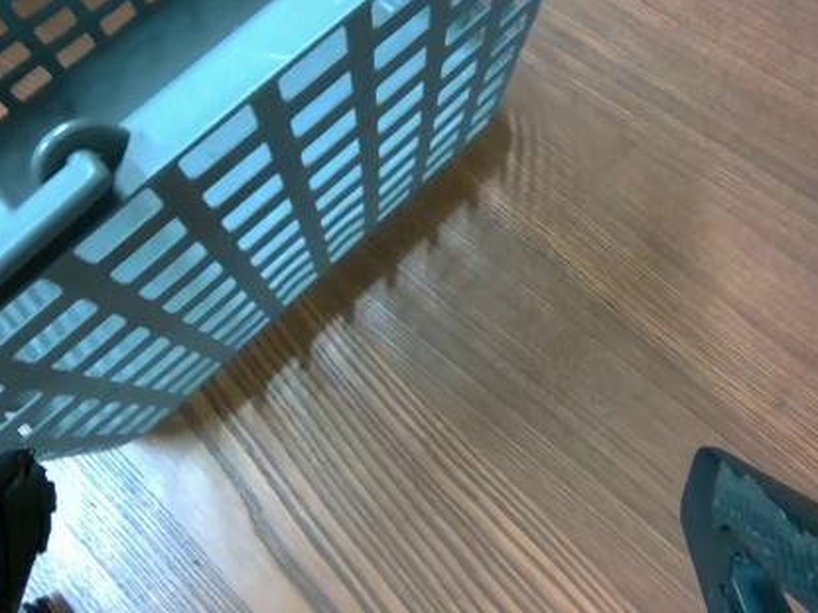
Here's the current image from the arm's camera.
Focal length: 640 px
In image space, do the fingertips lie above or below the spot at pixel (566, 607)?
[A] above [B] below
[A]
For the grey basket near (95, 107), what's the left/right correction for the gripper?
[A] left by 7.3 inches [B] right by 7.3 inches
[A]
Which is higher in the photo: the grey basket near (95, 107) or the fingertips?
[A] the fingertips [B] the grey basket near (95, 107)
[B]
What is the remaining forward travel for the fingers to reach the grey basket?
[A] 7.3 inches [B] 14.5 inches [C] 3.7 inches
[B]
